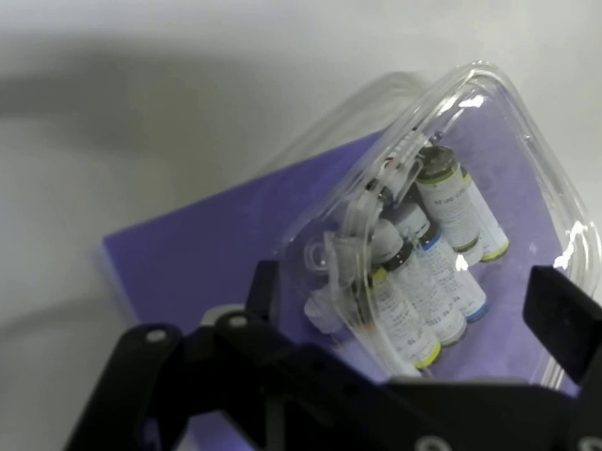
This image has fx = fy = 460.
The range from the camera to the point at (158,302) is 192 mm.
The range from the camera to the point at (323,297) is 218 mm.
The range from the camera to the point at (301,400) is 85 mm.
The range from the camera to the point at (380,301) is 226 mm.
The range from the camera to the point at (255,139) is 230 mm.
The range from the camera to the point at (271,301) is 128 mm.
